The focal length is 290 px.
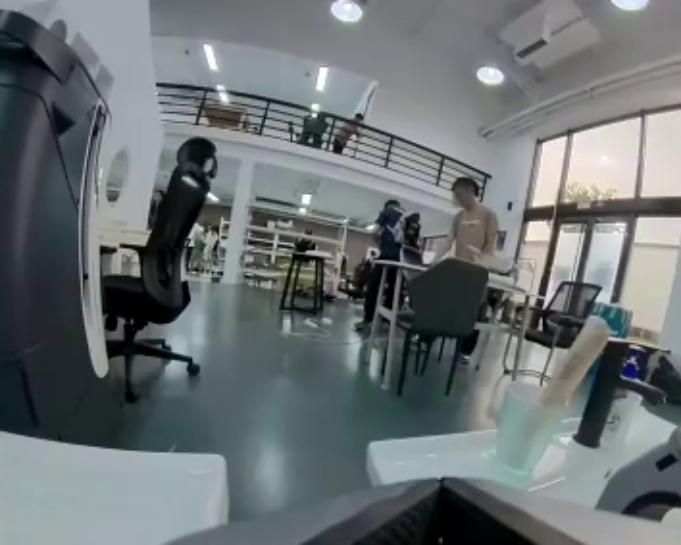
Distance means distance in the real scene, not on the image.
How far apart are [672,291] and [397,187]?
4.769 metres

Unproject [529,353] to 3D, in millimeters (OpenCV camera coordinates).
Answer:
(1937, 795, 2479)

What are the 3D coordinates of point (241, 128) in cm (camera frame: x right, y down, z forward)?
(-176.4, -247.2, 509.0)

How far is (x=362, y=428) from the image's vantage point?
1110 millimetres

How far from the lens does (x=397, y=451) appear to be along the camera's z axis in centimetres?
27.5

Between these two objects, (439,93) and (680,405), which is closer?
(680,405)

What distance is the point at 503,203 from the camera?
17.747 ft

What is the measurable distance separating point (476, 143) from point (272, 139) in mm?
3890

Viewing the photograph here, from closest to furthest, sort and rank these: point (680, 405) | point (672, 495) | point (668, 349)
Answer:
point (672, 495) < point (680, 405) < point (668, 349)

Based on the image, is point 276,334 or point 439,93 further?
point 439,93

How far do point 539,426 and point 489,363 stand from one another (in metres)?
2.393

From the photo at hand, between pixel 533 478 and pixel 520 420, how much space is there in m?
0.078

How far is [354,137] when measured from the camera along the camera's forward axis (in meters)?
5.364

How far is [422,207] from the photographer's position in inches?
222.81

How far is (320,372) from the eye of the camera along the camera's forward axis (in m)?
1.700

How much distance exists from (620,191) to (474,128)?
316.5cm

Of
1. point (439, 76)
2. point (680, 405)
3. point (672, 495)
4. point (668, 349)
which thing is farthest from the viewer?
point (439, 76)

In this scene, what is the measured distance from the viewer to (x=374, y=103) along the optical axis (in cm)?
521.0

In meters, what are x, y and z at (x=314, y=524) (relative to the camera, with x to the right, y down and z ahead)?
(-0.012, 0.066, 0.062)

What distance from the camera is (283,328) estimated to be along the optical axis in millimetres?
2635

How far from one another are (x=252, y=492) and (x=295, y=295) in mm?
3217

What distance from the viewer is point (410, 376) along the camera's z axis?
176.7 cm
